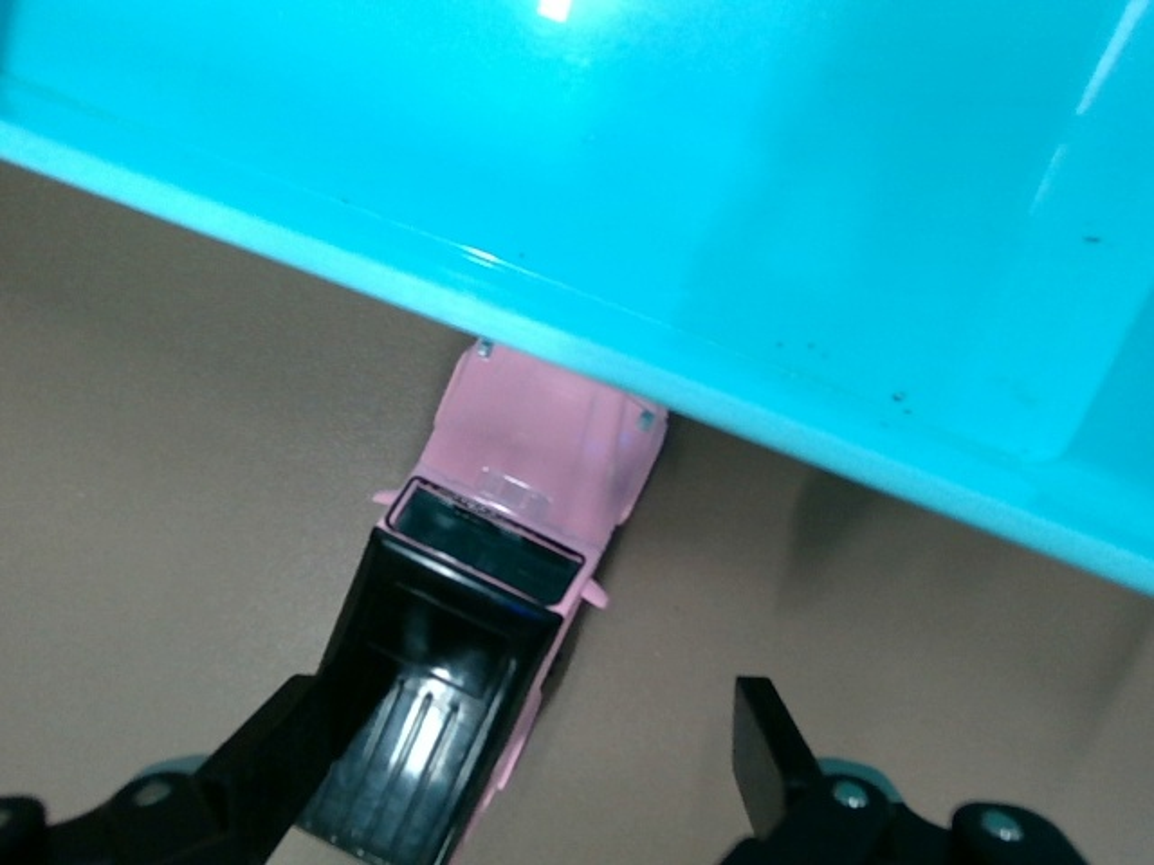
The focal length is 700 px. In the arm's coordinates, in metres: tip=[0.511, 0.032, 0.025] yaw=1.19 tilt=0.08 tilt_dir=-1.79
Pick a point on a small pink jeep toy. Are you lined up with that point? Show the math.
Small pink jeep toy: pixel (523, 485)
Going straight down, the gripper lands at: (535, 689)
Gap right in the picture ≈ 0.000 m
Gap up in the picture ≈ 0.051 m
Picture right, in the arm's axes = (cos(yaw), sin(yaw)) = (cos(1.19), sin(1.19)) = (0.372, 0.928)
Picture up, in the arm's axes = (-sin(yaw), cos(yaw)) = (-0.928, 0.372)
Move = gap right × picture right + gap up × picture up = 0.000 × (0.372, 0.928) + 0.051 × (-0.928, 0.372) = (-0.047, 0.019) m
Goal = tip + move = (0.511, 0.032) + (-0.047, 0.019) = (0.464, 0.051) m
Distance to move = √((-0.047)² + 0.019²) = 0.051 m
Lined up (within 0.02 m)? 0.051 ≥ 0.02, so no
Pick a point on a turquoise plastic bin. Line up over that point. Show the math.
Turquoise plastic bin: pixel (848, 229)
Going straight down, the gripper lands at: (535, 689)
Gap right in the picture ≈ 0.078 m
Gap up in the picture ≈ 0.108 m
Picture right, in the arm's axes = (cos(yaw), sin(yaw)) = (cos(1.19), sin(1.19)) = (0.372, 0.928)
Picture up, in the arm's axes = (-sin(yaw), cos(yaw)) = (-0.928, 0.372)
Move = gap right × picture right + gap up × picture up = 0.078 × (0.372, 0.928) + 0.108 × (-0.928, 0.372) = (-0.071, 0.113) m
Goal = tip + move = (0.511, 0.032) + (-0.071, 0.113) = (0.440, 0.145) m
Distance to move = √((-0.071)² + 0.113²) = 0.133 m
Lined up already (within 0.02 m)? 0.133 ≥ 0.02, so no
